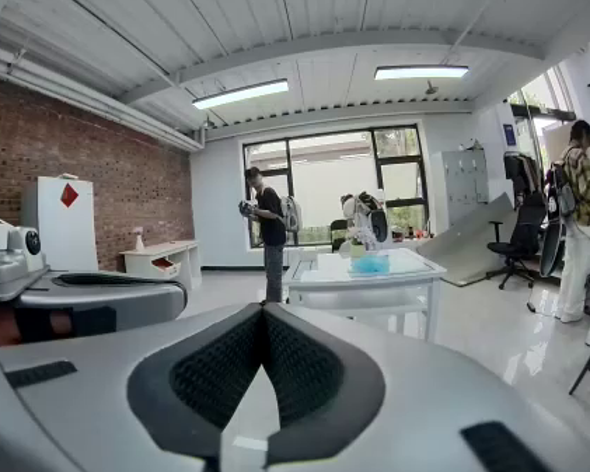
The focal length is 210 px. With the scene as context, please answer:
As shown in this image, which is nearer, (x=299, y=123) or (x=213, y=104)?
(x=213, y=104)

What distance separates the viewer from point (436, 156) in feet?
10.437

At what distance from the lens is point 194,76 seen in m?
1.766

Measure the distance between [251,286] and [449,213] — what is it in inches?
133.64

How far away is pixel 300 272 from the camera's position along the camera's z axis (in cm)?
119.3

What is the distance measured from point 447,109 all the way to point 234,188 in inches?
172.56

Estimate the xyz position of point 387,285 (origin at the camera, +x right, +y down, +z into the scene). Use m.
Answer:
(0.433, 0.235, 0.978)

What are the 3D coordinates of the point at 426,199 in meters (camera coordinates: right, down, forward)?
(2.589, -0.639, 3.843)

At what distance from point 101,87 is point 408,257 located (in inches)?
145.80

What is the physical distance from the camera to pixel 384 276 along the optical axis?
0.996 meters

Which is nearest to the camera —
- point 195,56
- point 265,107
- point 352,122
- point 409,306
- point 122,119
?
point 409,306

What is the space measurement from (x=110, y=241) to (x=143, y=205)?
806 millimetres

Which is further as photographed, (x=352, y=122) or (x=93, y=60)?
(x=352, y=122)

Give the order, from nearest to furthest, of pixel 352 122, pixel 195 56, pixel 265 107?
1. pixel 195 56
2. pixel 265 107
3. pixel 352 122

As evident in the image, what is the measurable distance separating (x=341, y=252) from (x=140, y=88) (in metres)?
3.000

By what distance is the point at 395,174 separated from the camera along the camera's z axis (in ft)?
12.711

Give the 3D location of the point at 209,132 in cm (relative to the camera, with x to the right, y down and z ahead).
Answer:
(-168.8, -205.6, 367.4)

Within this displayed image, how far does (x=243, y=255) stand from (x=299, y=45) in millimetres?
3538

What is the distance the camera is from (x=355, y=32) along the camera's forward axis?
1541 mm

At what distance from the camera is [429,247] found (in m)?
3.103

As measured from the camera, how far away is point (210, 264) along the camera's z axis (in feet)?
13.645

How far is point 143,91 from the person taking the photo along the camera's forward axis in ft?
6.054

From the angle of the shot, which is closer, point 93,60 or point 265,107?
point 93,60
